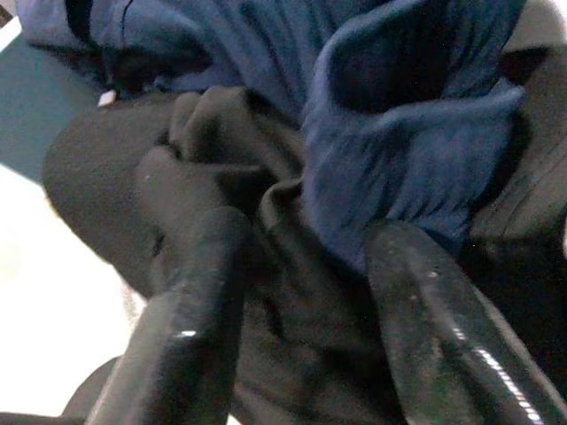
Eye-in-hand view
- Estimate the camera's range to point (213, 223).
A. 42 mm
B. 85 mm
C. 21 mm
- B. 85 mm
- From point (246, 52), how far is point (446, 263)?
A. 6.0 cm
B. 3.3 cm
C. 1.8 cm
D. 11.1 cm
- D. 11.1 cm
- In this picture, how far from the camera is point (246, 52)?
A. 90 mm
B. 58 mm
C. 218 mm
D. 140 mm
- D. 140 mm
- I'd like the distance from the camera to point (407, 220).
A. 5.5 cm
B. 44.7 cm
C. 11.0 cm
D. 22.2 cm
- C. 11.0 cm
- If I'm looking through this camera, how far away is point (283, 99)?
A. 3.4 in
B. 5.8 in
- B. 5.8 in
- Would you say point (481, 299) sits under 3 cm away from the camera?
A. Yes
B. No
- B. No
